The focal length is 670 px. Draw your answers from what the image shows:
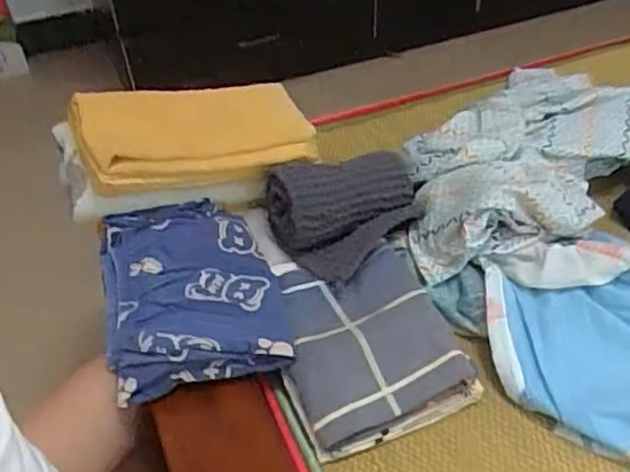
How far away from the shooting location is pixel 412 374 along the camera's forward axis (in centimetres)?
72.6

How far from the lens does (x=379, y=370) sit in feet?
2.409

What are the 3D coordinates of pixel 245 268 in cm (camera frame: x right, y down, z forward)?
(-8.8, 4.1, 84.8)

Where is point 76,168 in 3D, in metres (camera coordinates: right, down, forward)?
(-0.299, -0.084, 0.839)

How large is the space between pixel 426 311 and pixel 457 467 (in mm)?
174

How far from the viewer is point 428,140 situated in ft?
3.215

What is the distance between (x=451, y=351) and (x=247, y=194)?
351 mm

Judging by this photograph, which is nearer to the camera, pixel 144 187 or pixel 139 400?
pixel 139 400

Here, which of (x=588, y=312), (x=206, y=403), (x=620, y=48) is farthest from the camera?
(x=620, y=48)

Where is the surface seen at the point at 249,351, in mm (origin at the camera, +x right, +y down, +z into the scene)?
(-72, 125, 729)

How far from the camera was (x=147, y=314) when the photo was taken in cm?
77.0

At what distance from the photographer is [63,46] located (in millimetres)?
2002

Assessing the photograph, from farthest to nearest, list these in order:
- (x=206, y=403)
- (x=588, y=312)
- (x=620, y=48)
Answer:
(x=620, y=48)
(x=588, y=312)
(x=206, y=403)

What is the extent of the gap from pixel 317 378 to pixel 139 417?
0.200m

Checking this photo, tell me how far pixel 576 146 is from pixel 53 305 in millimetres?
1693

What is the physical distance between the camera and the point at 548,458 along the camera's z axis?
72.2 centimetres

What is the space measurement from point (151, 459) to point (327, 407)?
0.198 meters

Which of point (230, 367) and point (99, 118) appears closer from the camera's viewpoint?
point (230, 367)

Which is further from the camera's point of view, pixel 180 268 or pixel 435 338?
pixel 180 268

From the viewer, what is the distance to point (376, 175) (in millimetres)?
898

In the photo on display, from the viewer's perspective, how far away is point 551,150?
0.959 metres

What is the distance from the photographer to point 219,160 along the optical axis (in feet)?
2.822

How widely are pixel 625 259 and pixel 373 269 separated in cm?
30.7
